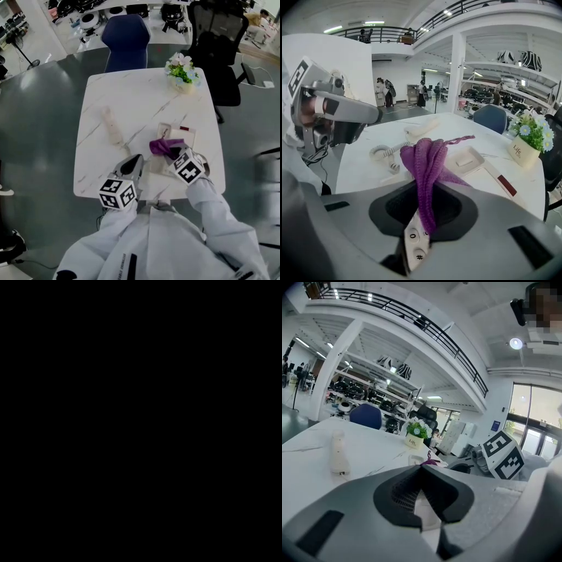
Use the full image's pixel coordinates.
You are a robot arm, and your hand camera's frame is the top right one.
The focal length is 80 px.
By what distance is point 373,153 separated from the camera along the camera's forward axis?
9.11 inches

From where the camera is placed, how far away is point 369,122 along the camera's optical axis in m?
0.106

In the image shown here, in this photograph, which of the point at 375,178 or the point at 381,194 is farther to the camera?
the point at 375,178

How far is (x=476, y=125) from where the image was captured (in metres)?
0.436

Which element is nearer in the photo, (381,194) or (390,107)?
(381,194)

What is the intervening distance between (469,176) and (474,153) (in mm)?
53

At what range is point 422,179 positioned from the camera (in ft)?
0.304

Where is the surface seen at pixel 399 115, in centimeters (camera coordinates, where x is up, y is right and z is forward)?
(85.9, -78.9, 281.8)

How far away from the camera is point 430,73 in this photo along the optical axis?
166.25 inches

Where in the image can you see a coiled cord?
[384, 153]

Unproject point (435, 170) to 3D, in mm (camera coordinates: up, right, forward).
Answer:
(-36, 16, 95)

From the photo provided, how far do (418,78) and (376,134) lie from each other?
17.328ft

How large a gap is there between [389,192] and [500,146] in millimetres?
411

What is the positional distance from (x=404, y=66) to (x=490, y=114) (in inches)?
193.79

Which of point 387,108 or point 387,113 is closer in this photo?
point 387,113

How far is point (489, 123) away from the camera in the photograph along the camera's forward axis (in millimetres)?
799

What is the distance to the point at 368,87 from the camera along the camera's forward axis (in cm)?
159.9

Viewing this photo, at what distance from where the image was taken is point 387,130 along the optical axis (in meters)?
0.369

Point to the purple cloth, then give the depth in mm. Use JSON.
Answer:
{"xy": [426, 155], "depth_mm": 102}
